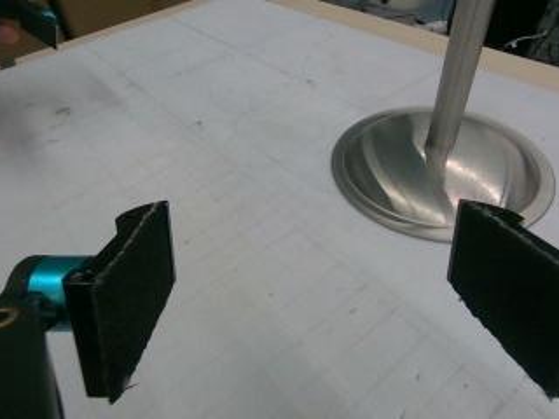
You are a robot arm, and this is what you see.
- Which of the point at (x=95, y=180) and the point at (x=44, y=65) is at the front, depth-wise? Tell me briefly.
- I'd say the point at (x=95, y=180).
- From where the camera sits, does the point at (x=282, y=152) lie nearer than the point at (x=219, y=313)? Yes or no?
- no
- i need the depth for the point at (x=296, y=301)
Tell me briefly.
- Roughly 20.6cm.
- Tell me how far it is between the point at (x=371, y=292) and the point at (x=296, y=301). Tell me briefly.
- I get 4.1cm.
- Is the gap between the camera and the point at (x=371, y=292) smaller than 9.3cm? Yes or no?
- no
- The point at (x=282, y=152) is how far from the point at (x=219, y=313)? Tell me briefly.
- It comes to 14.3cm.
